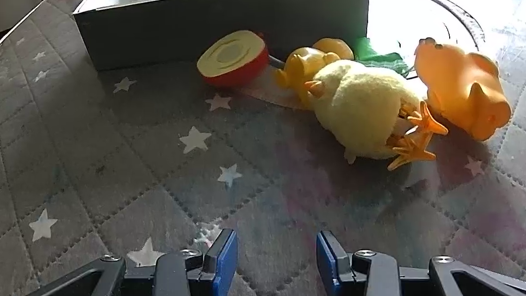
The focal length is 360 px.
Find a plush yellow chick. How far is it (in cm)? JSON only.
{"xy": [364, 112], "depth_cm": 19.2}
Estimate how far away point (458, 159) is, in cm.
21.9
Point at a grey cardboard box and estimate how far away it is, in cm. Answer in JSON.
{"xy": [227, 26], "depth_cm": 30.0}
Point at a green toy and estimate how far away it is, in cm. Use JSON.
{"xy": [378, 54], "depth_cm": 26.3}
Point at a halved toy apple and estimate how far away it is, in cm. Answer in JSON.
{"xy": [233, 59], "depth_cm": 27.0}
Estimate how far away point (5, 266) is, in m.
0.181
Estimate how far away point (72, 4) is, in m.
0.529
